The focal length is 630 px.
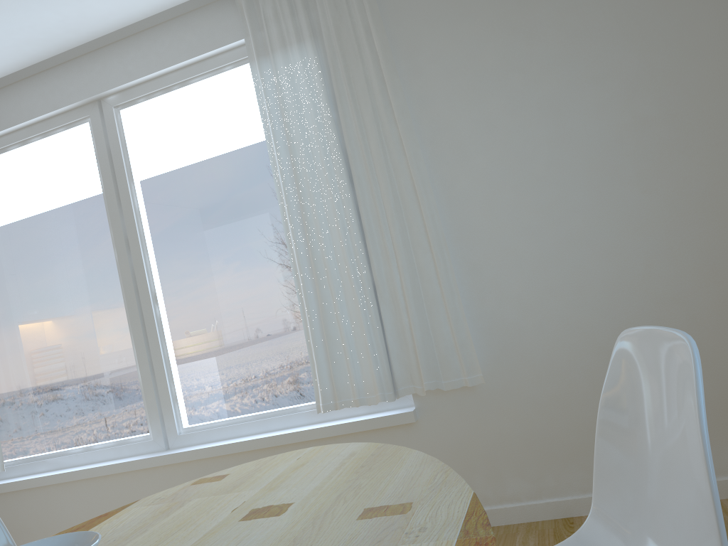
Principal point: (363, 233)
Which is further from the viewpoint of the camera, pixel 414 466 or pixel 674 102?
pixel 674 102

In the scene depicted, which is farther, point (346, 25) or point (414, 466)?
point (346, 25)

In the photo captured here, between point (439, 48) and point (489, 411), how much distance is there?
162cm

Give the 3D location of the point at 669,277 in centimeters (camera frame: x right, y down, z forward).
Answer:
(123, 18, 254)

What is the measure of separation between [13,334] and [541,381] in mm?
2926

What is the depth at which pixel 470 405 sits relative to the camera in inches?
108

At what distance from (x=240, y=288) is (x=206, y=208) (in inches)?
17.9

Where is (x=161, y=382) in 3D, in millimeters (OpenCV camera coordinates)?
(-1060, 781, 3285)

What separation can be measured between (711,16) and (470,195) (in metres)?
1.18

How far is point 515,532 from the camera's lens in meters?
2.59

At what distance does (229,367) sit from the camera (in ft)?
10.5

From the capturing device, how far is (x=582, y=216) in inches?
104

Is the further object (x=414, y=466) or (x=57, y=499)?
(x=57, y=499)

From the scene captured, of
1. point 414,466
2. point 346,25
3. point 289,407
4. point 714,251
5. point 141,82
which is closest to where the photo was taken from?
point 414,466

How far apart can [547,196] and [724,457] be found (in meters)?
1.23

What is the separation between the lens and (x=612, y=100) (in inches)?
103

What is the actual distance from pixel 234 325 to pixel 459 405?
1.20m

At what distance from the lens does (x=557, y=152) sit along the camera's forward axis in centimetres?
268

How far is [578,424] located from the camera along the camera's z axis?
2.62m

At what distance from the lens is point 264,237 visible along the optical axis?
10.4 ft

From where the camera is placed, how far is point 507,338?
2.72m

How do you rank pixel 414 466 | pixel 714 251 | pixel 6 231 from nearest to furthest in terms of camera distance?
pixel 414 466 → pixel 714 251 → pixel 6 231

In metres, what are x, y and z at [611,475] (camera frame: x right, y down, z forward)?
(0.52, 0.51, 1.32)
